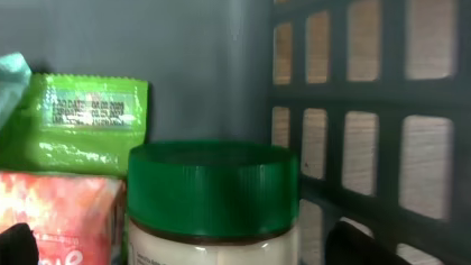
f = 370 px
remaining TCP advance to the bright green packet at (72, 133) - 7 centimetres
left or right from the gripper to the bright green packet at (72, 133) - left
